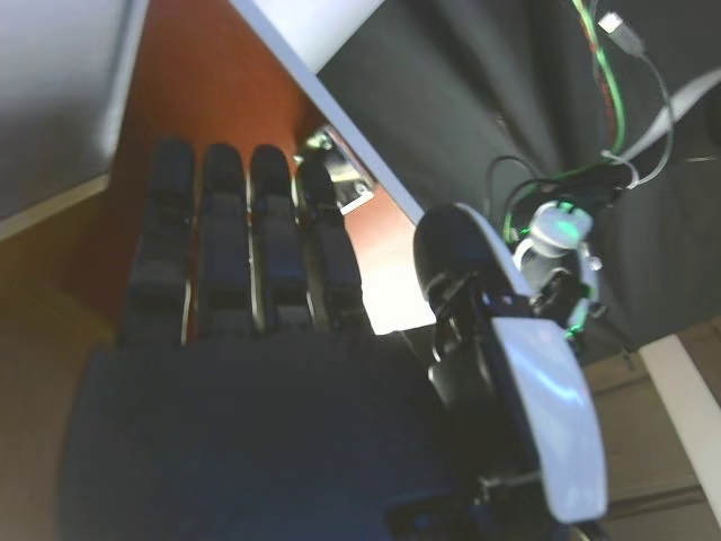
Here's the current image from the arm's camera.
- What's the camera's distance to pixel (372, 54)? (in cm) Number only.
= 66.1
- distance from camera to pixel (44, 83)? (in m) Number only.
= 0.174
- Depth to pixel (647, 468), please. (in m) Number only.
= 1.429
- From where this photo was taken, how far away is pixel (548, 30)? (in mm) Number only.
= 585
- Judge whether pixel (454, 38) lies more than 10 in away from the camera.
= Yes
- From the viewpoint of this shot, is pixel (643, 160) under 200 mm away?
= No
